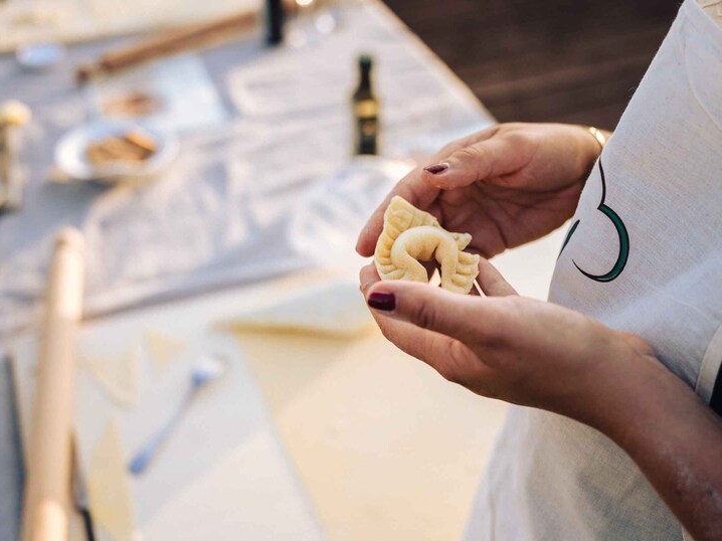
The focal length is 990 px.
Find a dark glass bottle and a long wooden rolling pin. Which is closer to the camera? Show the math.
Dark glass bottle: pixel (365, 111), depth ≈ 145.3 cm
Long wooden rolling pin: pixel (169, 44), depth ≈ 167.6 cm
Compare the depths: 145.3 < 167.6
Closer to the camera: dark glass bottle
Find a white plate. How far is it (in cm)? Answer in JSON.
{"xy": [119, 169], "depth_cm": 145.6}
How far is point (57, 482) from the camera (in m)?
1.076
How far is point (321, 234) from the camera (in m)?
1.382
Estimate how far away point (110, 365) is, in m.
1.229
